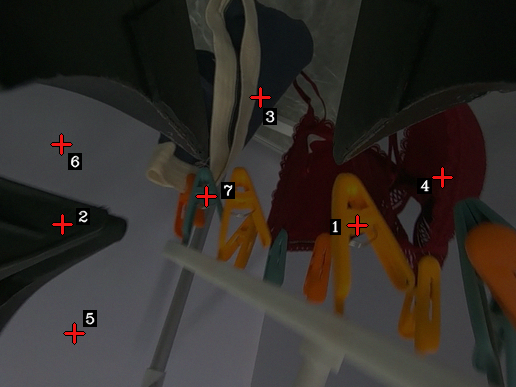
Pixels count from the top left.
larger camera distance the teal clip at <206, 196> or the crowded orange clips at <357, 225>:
teal clip
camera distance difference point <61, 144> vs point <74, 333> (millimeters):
97
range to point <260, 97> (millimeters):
327
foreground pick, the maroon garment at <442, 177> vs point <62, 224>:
point <62, 224>
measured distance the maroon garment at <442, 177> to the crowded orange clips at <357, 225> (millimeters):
153
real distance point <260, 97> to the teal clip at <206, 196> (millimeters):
139
